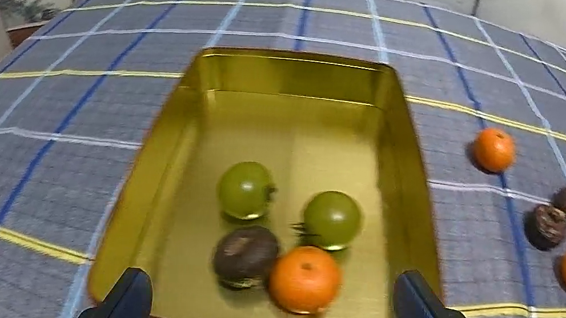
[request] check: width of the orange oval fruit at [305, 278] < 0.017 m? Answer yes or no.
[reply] no
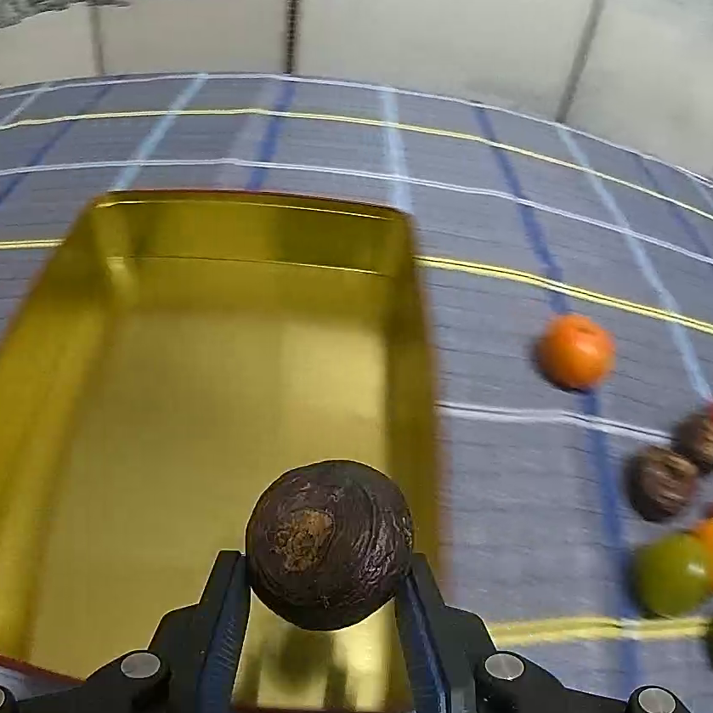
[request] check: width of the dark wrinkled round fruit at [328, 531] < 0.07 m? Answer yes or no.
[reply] yes
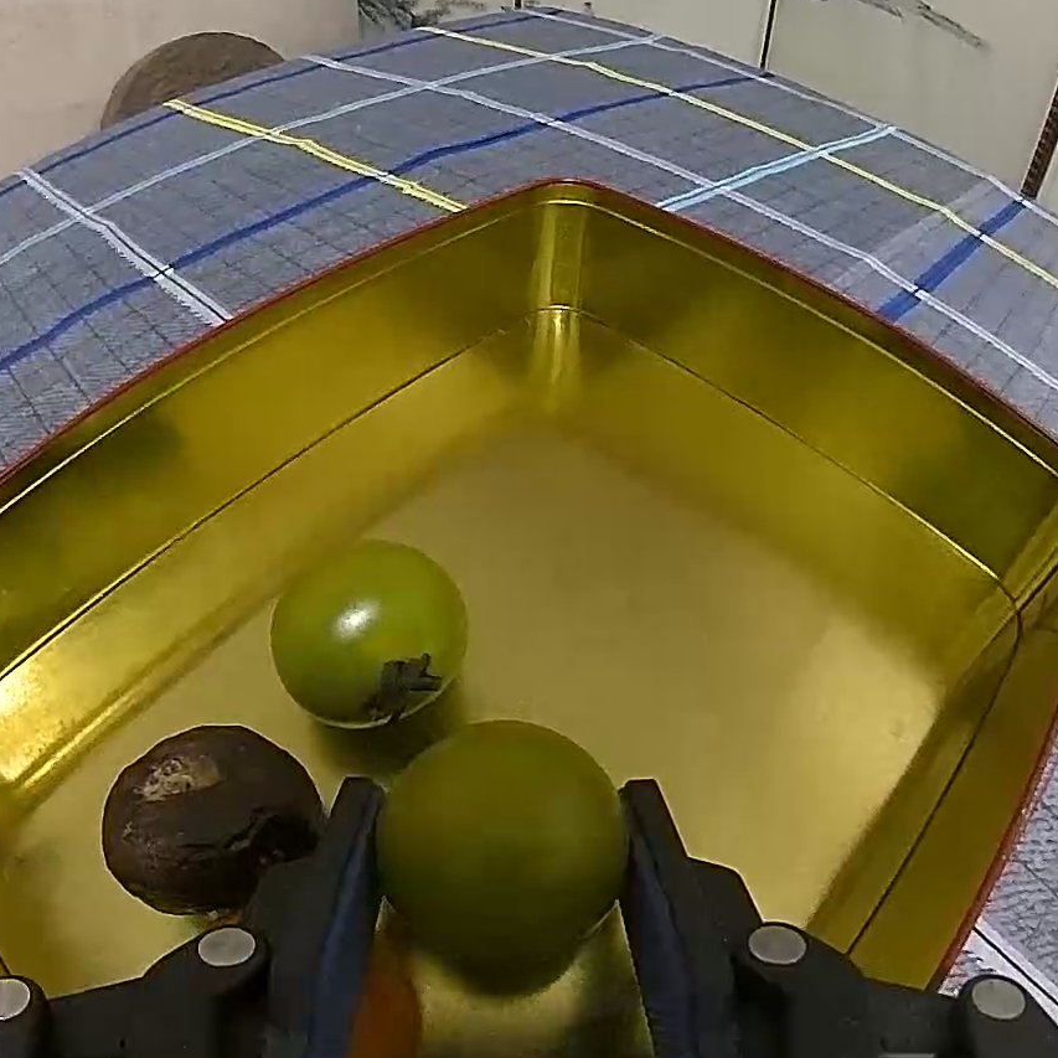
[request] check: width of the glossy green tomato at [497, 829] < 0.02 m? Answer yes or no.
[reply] no
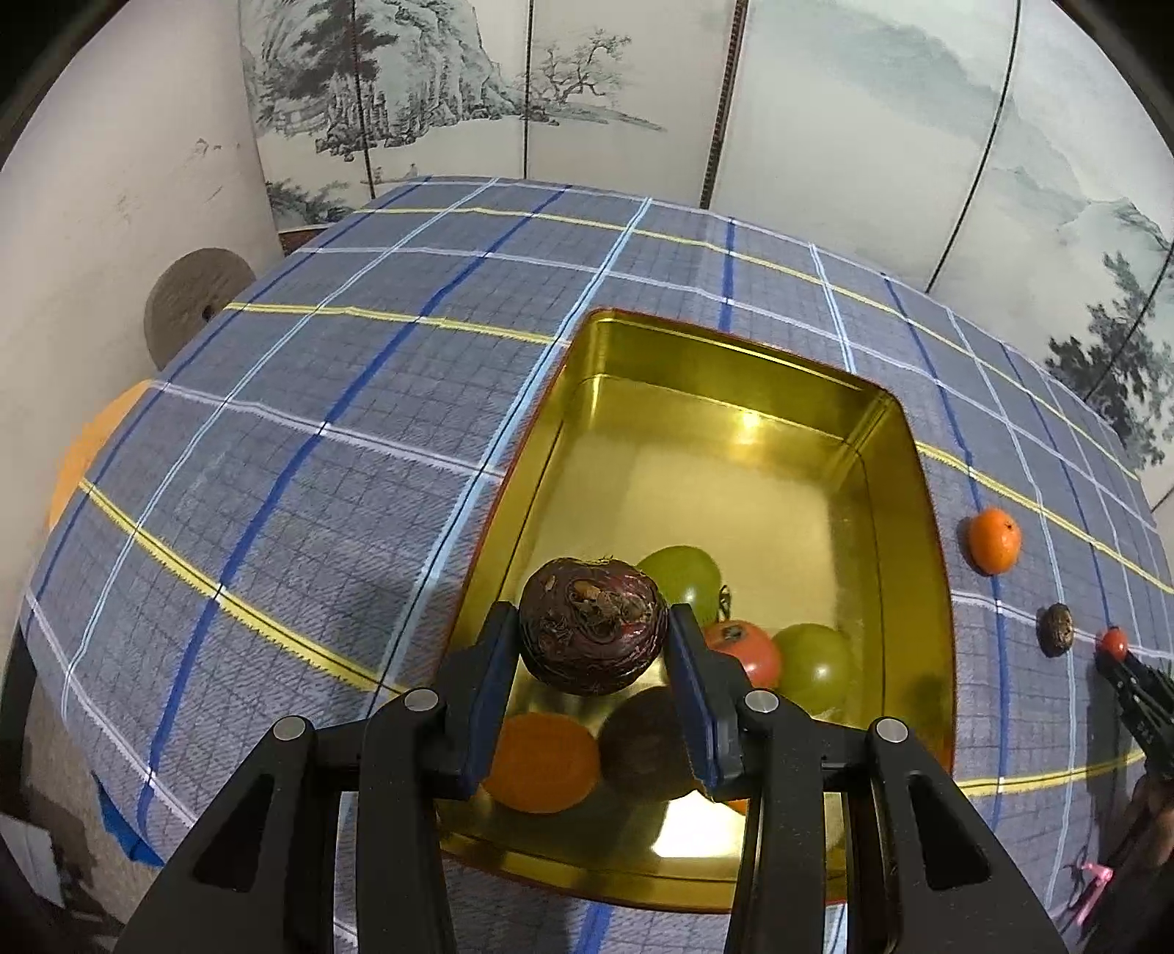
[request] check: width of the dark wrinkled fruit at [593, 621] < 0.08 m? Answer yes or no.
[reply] yes
